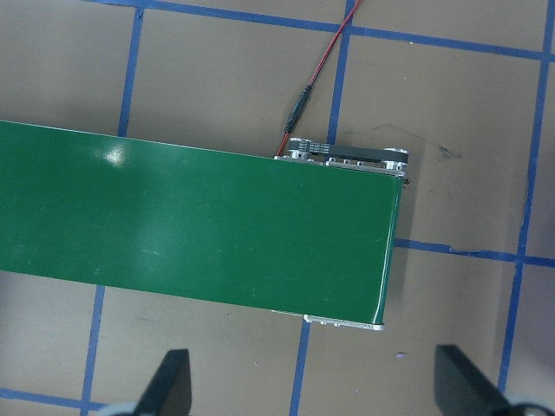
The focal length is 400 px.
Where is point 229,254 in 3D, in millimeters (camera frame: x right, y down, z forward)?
(-53, 49, 401)

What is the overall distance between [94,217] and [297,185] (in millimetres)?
206

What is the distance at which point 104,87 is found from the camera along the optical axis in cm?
46.8

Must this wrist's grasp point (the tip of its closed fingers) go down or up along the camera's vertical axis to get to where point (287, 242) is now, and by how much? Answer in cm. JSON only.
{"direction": "up", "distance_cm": 2.3}

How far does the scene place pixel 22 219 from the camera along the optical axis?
40.3 cm

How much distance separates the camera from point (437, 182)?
0.47 meters

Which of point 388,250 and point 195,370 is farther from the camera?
point 195,370

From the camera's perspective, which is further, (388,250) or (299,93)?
(299,93)

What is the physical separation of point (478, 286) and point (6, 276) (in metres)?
0.56

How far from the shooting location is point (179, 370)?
0.13 meters

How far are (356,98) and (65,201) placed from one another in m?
0.34

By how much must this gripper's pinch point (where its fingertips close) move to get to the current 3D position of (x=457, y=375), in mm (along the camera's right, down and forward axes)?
(44, -6, -33)

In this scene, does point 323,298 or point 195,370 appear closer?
point 323,298

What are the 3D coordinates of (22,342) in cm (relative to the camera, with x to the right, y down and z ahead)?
(-30.8, 16.2, 47.0)

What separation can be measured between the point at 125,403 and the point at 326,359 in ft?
0.80

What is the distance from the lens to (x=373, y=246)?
15.79 inches

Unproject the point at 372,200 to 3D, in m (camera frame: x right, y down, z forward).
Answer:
(0.090, -0.005, 0.401)

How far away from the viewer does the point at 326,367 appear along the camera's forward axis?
0.47 m

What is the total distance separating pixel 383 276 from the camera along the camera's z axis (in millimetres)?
402

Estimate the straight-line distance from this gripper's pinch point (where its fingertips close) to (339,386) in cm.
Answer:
35.0

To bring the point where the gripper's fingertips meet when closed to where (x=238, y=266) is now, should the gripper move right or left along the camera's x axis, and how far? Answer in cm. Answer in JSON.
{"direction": "left", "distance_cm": 5.6}

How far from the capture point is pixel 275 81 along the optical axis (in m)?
0.47

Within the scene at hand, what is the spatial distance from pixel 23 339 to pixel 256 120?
377mm

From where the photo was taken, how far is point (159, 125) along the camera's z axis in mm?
468

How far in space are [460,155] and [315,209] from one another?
0.20 metres
